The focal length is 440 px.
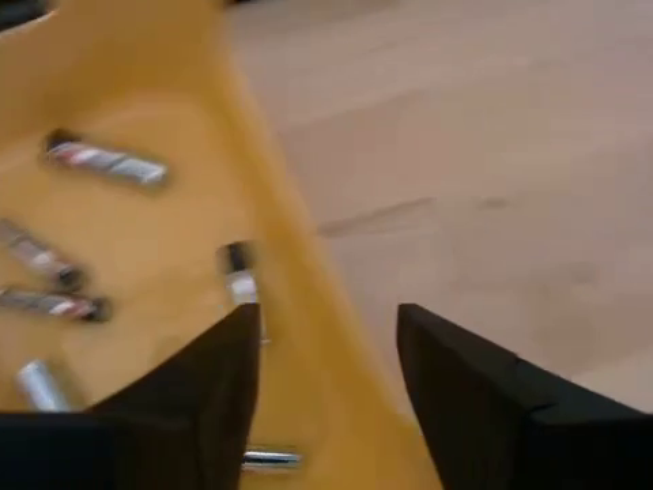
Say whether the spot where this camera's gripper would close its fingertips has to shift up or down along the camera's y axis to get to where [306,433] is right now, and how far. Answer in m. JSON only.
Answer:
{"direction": "down", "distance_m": 0.056}

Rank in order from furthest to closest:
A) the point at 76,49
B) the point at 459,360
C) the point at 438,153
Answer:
the point at 438,153, the point at 76,49, the point at 459,360

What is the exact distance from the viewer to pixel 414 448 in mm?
181

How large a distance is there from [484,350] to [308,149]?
137 mm

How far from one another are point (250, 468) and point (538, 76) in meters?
0.218

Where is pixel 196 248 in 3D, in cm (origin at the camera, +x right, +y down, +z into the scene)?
(-5.5, 0.1, 18.1)

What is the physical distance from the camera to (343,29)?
0.209m

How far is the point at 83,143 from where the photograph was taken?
0.173 metres

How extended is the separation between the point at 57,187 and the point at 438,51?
0.183m

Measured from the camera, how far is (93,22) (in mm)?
136

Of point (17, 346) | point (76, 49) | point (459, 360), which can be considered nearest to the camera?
point (459, 360)

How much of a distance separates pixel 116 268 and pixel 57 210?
0.035 meters

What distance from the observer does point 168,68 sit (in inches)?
6.73

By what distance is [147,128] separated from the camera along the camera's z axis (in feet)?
0.604

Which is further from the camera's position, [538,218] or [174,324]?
[538,218]

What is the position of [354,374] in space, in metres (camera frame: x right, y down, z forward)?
(0.011, 0.053, 0.182)

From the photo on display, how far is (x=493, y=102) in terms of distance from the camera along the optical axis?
8.38 inches

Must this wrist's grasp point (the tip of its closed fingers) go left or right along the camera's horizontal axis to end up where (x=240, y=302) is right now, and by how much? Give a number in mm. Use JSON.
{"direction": "left", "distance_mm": 37}

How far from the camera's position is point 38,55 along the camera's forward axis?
0.137m

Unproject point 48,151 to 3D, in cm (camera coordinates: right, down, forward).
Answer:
(-11.5, -3.9, 17.3)

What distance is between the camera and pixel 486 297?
19.7 centimetres

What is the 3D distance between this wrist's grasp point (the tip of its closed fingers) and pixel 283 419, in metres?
0.085

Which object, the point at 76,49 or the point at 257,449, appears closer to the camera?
the point at 76,49

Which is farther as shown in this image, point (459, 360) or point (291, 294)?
point (291, 294)

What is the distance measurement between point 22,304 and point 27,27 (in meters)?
0.102

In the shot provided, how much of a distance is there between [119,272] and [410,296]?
0.123 meters

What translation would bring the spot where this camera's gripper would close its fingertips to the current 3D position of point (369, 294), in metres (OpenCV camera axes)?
(0.017, 0.001, 0.080)
